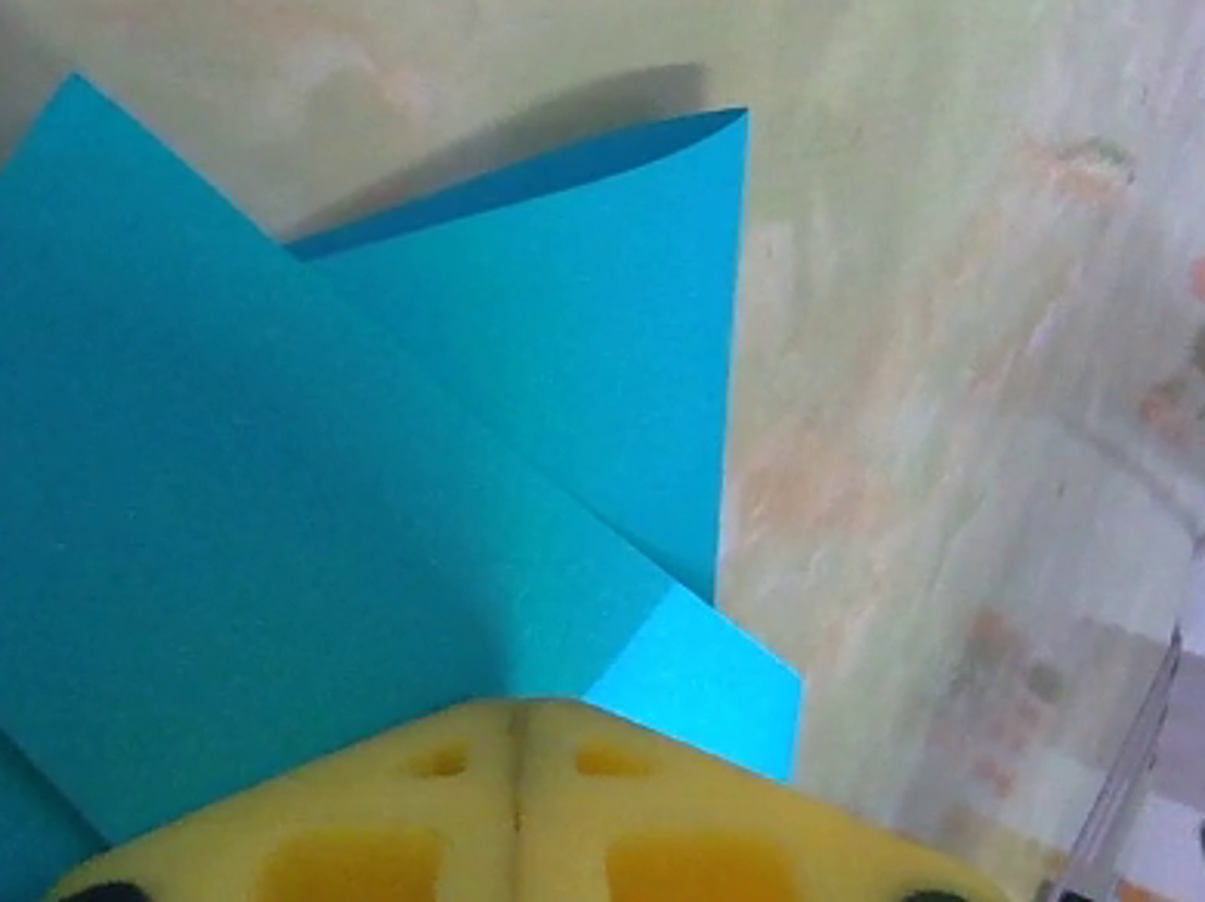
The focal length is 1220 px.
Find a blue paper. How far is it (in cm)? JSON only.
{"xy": [156, 492], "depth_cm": 6.2}
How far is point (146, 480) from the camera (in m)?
0.062
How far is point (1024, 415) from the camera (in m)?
0.231
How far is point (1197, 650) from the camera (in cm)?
63.6
